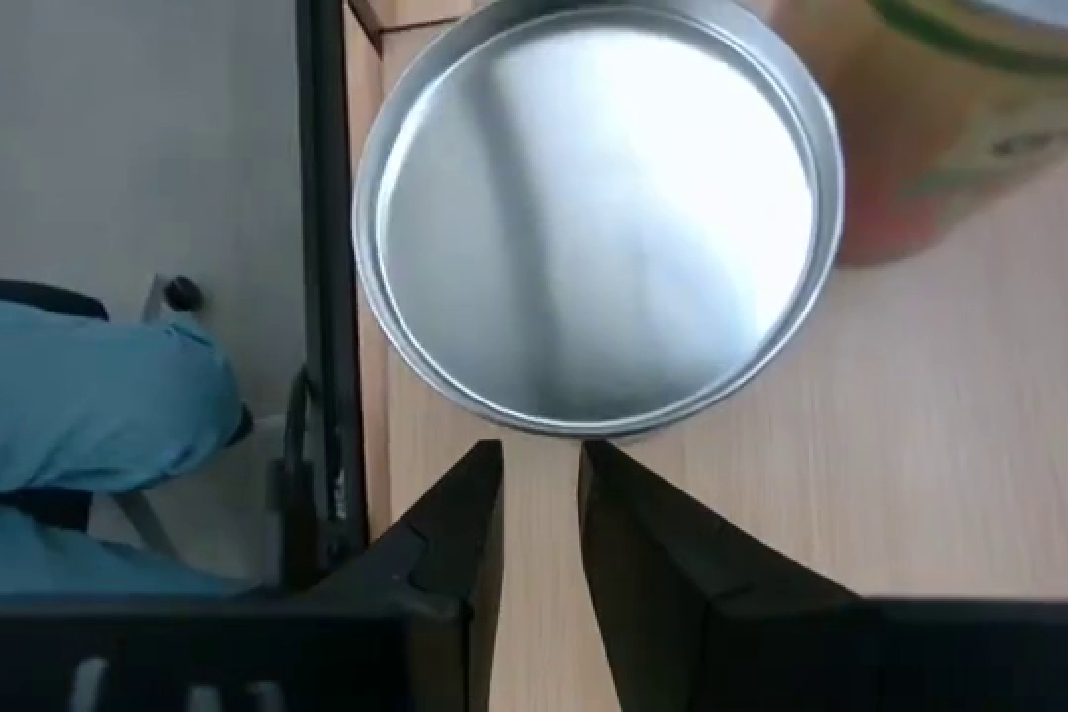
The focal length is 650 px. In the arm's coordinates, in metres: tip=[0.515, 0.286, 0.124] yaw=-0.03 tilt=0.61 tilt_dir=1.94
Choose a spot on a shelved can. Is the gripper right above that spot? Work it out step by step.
Shelved can: at (964, 80)
Going straight down, the gripper lands at: (596, 478)
Offset right in the picture ≈ 0.064 m
Offset up in the picture ≈ 0.055 m
Picture right, in the arm's axes = (cos(yaw), sin(yaw)) = (cos(-0.03), sin(-0.03)) = (1.000, -0.030)
Picture up, in the arm's axes = (-sin(yaw), cos(yaw)) = (0.030, 1.000)
Move = offset right × picture right + offset up × picture up = 0.064 × (1.000, -0.030) + 0.055 × (0.030, 1.000) = (0.066, 0.053) m
Target = tip + move = (0.515, 0.286) + (0.066, 0.053) = (0.581, 0.339) m
Distance to move = √(0.066² + 0.053²) = 0.085 m
Lined up (within 0.02 m)? 0.085 ≥ 0.02, so no
